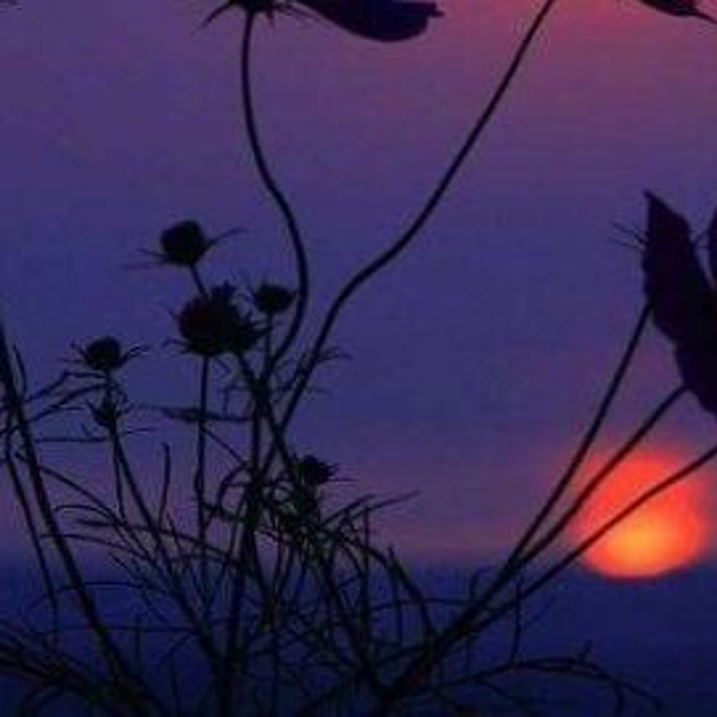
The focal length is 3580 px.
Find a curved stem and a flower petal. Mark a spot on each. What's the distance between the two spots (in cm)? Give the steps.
Curved stem: at (6, 361), depth ≈ 80.2 cm
Flower petal: at (673, 273), depth ≈ 72.3 cm
Gap across the image ≈ 14.5 cm
Depth gap = 80.2 - 72.3 = 7.9 cm
Total distance = √(gap across the image² + depth gap²) = √(14.5² + 7.9²) = 16.5 cm
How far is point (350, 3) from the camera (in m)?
0.854
